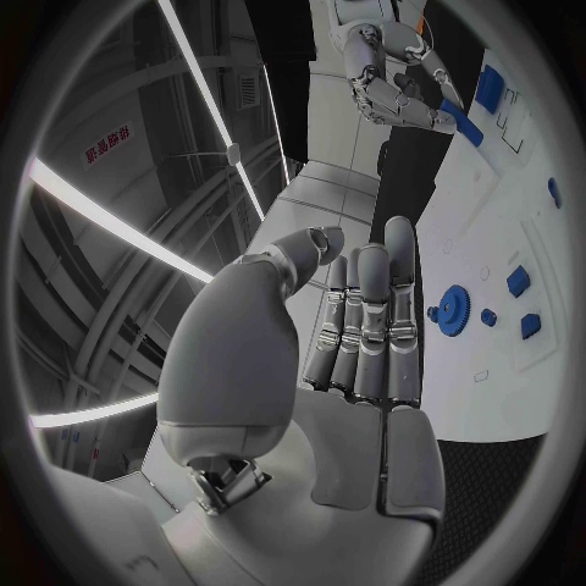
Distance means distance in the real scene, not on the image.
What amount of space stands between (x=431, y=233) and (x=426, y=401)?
0.275 metres

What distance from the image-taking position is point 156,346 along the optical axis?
1852 millimetres

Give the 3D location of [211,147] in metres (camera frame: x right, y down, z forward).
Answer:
(-1.432, -1.996, 2.186)

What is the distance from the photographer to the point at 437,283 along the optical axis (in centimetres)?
24.4

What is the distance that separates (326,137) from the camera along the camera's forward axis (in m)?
1.718

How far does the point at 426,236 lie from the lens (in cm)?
30.8

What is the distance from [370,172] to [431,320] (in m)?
2.195

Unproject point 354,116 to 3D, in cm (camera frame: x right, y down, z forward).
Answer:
(64.3, -155.5, 135.9)

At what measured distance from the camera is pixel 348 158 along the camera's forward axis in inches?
71.69

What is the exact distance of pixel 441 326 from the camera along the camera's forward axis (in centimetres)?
19.5

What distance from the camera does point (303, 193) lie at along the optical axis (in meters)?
1.999

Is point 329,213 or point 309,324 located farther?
point 329,213

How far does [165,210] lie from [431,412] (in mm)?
2681

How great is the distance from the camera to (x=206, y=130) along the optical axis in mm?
2008

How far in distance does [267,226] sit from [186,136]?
6.774 feet

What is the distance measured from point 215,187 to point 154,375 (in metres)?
2.493

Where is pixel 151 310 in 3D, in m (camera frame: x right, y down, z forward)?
(-1.623, 0.155, 1.442)

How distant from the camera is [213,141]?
2.151 m

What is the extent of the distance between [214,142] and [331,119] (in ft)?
6.469

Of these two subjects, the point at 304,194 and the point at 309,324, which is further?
the point at 304,194
